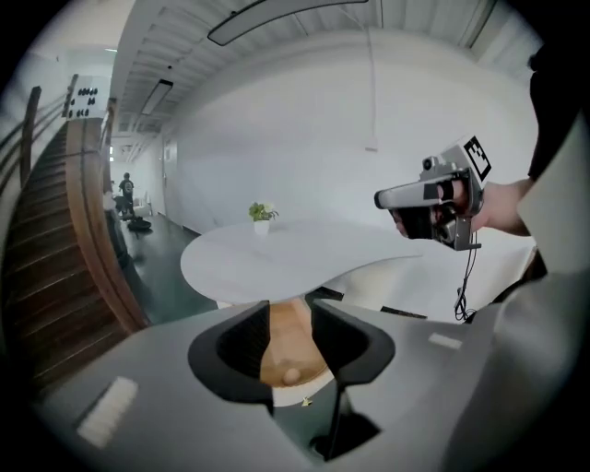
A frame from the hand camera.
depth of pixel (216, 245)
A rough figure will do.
About 48 centimeters
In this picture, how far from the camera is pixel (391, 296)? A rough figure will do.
About 105 centimeters
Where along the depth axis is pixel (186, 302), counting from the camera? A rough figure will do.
About 101 centimeters
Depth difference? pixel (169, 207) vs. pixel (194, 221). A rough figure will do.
About 48 centimeters
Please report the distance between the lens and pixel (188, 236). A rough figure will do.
About 216 centimeters
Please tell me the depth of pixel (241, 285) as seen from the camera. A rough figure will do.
About 31 centimeters
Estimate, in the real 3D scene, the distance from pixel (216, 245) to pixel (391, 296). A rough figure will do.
About 141 centimeters
